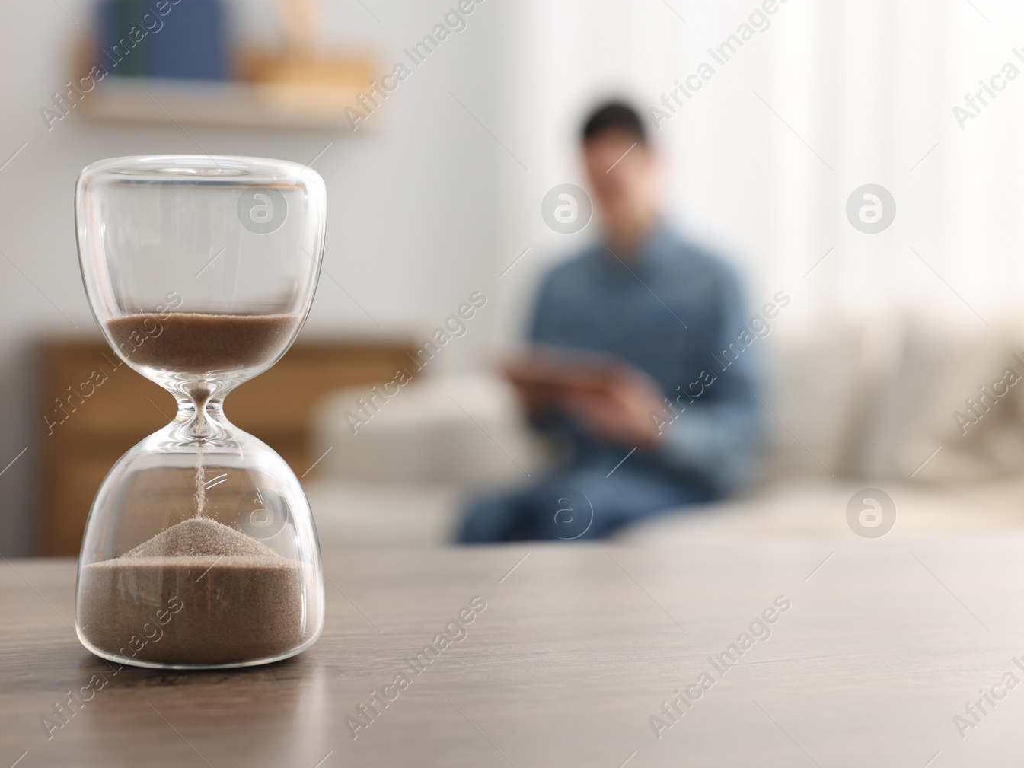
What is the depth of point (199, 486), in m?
0.563
